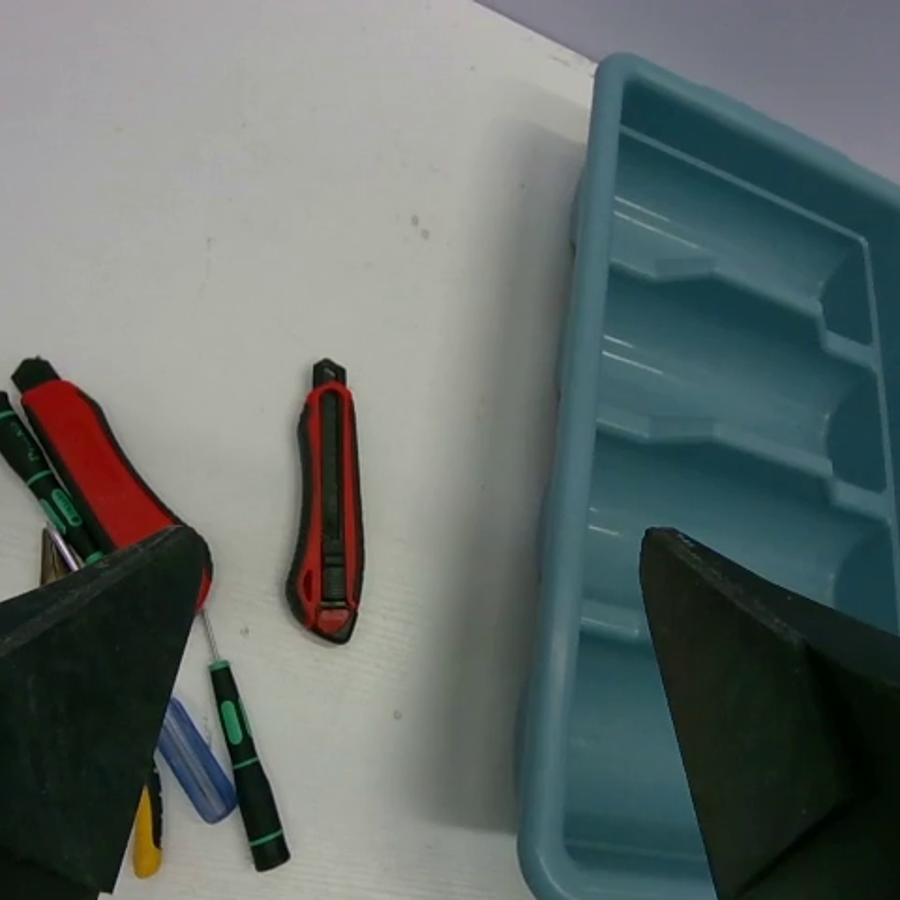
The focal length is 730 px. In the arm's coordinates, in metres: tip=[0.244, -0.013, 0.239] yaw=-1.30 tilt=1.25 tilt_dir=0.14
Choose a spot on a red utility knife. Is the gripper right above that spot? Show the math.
Red utility knife: pixel (327, 563)
Going straight down, the gripper lands at: (266, 648)
Error right in the picture: about 0.025 m
Error up in the picture: about 0.043 m
Picture right, in the arm's axes = (cos(yaw), sin(yaw)) = (cos(-1.30), sin(-1.30)) = (0.267, -0.964)
Picture up, in the arm's axes = (-sin(yaw), cos(yaw)) = (0.964, 0.267)
Move = error right * picture right + error up * picture up = 0.025 * (0.267, -0.964) + 0.043 * (0.964, 0.267) = (0.048, -0.013) m
Goal = tip + move = (0.244, -0.013) + (0.048, -0.013) = (0.292, -0.026) m
Distance to move = sqrt(0.048^2 + (-0.013)^2) = 0.050 m
Lined up (within 0.02 m)? 0.050 >= 0.02, so no
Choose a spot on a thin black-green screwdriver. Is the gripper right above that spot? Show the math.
Thin black-green screwdriver: pixel (257, 805)
Going straight down, the gripper lands at: (266, 648)
Error right in the picture: about 0.000 m
Error up in the picture: about -0.073 m
Picture right, in the arm's axes = (cos(yaw), sin(yaw)) = (cos(-1.30), sin(-1.30)) = (0.267, -0.964)
Picture up, in the arm's axes = (-sin(yaw), cos(yaw)) = (0.964, 0.267)
Move = error right * picture right + error up * picture up = 0.000 * (0.267, -0.964) + (-0.073) * (0.964, 0.267) = (-0.070, -0.019) m
Goal = tip + move = (0.244, -0.013) + (-0.070, -0.019) = (0.174, -0.032) m
Distance to move = sqrt((-0.070)^2 + (-0.019)^2) = 0.073 m
Lined up (within 0.02 m)? 0.073 >= 0.02, so no
